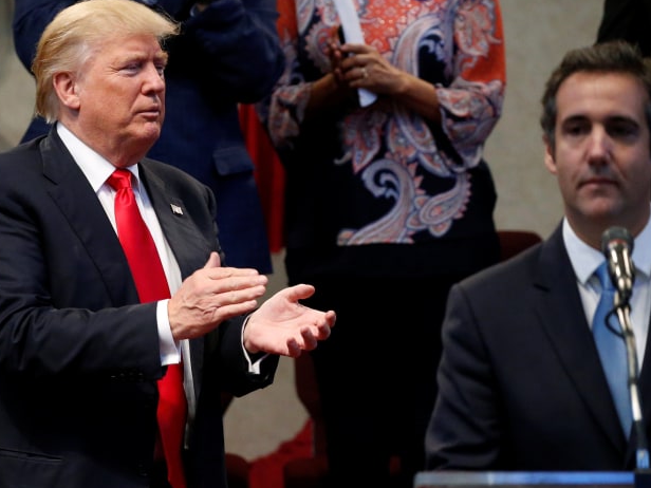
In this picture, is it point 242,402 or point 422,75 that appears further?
point 242,402

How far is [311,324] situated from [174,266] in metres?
0.71

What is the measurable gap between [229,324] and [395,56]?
6.56ft

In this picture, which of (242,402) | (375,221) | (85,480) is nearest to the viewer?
(85,480)

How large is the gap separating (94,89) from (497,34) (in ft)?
7.79

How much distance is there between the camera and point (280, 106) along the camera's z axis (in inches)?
305

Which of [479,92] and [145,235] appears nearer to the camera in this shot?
[145,235]

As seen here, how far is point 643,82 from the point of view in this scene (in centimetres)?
630

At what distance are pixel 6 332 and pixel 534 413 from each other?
102 centimetres

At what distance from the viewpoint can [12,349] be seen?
5236 millimetres

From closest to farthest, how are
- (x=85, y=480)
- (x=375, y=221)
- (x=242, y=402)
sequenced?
1. (x=85, y=480)
2. (x=375, y=221)
3. (x=242, y=402)

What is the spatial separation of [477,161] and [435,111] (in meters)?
0.24

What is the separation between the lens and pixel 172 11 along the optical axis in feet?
22.8

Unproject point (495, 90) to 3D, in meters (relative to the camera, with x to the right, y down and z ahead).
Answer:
(0.45, -0.40, 7.84)

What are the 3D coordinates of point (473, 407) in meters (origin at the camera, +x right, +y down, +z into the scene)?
(0.28, 0.31, 5.62)

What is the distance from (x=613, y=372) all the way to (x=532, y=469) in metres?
0.26

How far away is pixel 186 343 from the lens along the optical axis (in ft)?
18.7

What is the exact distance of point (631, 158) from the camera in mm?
6135

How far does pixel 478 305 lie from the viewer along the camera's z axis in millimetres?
5835

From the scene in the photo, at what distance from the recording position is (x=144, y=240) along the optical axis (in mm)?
5700

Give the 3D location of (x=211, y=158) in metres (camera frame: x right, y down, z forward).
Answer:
(-0.27, -0.20, 7.10)

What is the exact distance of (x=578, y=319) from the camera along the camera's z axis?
18.8ft
